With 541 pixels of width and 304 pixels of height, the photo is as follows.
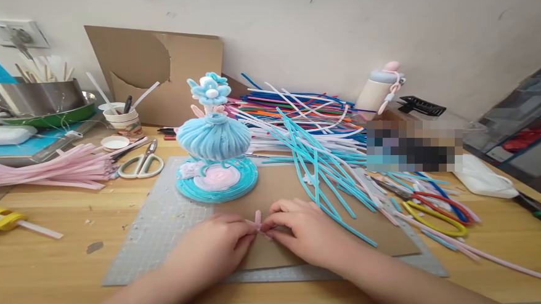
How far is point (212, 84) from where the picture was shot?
20.2cm

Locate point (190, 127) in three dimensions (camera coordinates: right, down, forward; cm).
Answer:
(-10.2, -4.1, 23.5)

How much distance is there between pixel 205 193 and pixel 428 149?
59.5 cm

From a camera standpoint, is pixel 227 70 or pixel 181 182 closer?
pixel 181 182

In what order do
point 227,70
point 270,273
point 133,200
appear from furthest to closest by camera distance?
point 227,70, point 133,200, point 270,273

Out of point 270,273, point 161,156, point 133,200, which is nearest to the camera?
point 270,273

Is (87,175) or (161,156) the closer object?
(87,175)

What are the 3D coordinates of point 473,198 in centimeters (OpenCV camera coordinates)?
(39.6, 12.1, 44.2)

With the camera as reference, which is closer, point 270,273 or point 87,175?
point 270,273

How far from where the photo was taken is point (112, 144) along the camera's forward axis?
0.423 m

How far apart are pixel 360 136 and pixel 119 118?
1.950ft

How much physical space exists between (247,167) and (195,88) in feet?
0.801

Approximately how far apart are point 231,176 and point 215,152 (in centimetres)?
15.4

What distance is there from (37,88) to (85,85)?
0.395 ft

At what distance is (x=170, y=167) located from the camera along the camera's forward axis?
409 millimetres

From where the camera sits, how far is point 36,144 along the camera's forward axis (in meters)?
0.362

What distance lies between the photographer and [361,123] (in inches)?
26.00

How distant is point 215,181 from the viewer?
0.353m

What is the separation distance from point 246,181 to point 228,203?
59 mm

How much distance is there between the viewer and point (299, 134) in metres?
0.457

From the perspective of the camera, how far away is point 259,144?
0.497 meters

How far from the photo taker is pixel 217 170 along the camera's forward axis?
0.384 metres

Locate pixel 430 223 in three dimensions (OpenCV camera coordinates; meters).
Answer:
(0.263, 0.158, 0.367)
